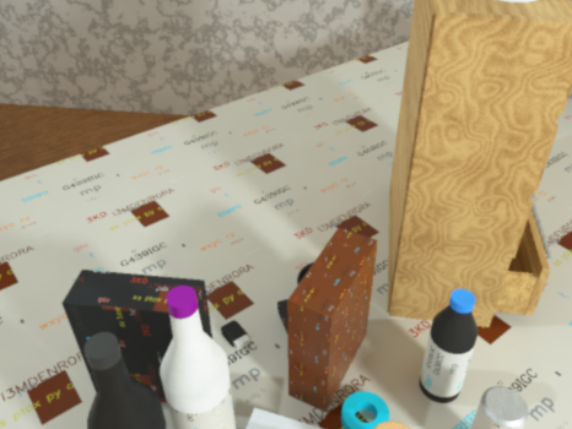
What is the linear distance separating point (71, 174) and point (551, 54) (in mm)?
1024

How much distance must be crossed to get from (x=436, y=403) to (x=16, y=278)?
2.459 feet

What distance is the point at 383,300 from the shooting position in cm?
94.8

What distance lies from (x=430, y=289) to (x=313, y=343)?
258mm

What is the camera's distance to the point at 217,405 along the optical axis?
2.069 feet

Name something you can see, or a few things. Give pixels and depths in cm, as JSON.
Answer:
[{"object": "bottle", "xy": [128, 425], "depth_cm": 55.0}, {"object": "box", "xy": [329, 318], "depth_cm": 66.0}]

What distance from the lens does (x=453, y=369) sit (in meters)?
0.74

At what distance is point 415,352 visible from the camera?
864 mm

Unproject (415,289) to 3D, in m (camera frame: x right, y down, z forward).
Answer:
(0.207, 0.120, 0.874)

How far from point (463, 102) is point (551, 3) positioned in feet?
0.50

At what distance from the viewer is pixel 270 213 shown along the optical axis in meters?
1.14

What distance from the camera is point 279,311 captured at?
0.92 meters

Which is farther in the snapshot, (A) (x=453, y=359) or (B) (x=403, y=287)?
(B) (x=403, y=287)

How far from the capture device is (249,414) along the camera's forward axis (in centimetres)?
78.5

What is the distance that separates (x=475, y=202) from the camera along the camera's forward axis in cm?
75.2

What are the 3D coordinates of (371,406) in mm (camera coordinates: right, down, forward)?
(120, 271, 779)
